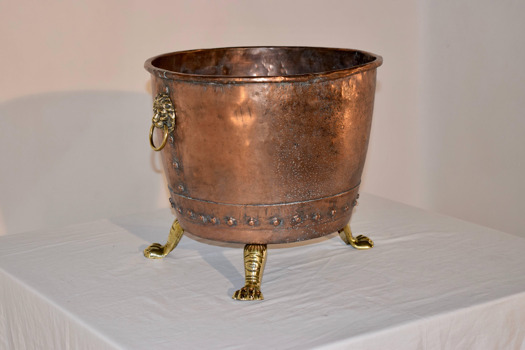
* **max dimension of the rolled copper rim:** 0.36 metres.
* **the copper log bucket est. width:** 0.33 metres.
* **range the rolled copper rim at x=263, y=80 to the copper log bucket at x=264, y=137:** 0.09 metres.
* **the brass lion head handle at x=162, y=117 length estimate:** 0.10 metres.
